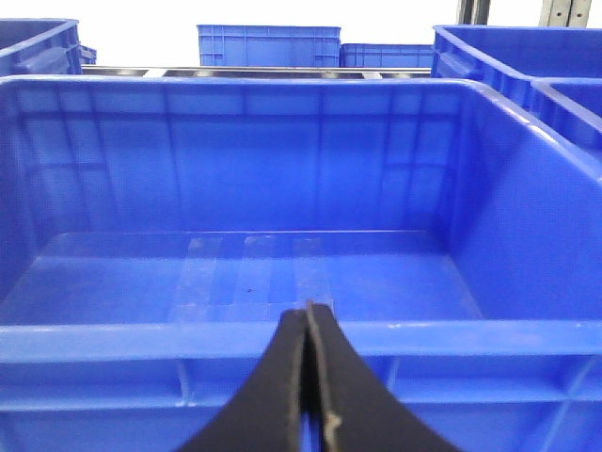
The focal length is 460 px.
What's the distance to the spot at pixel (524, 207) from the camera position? 0.317 m
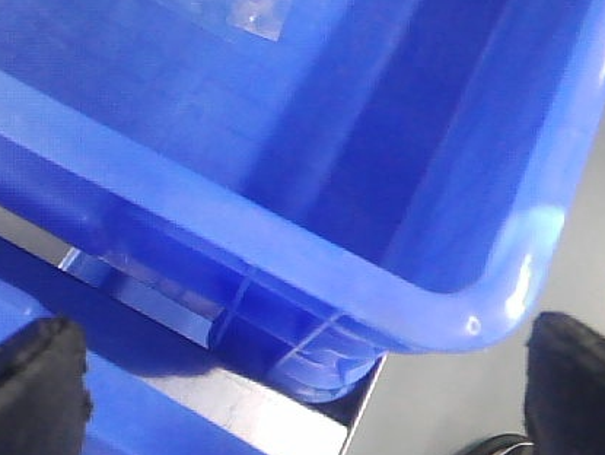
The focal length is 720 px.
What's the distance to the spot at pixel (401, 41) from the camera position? 0.428 m
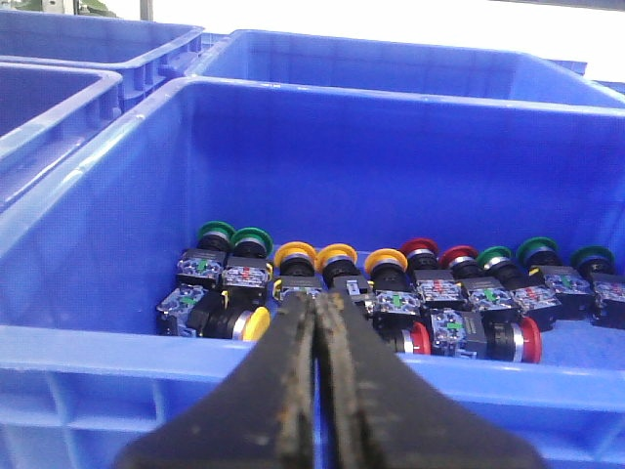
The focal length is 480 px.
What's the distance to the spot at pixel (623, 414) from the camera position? 0.145 m
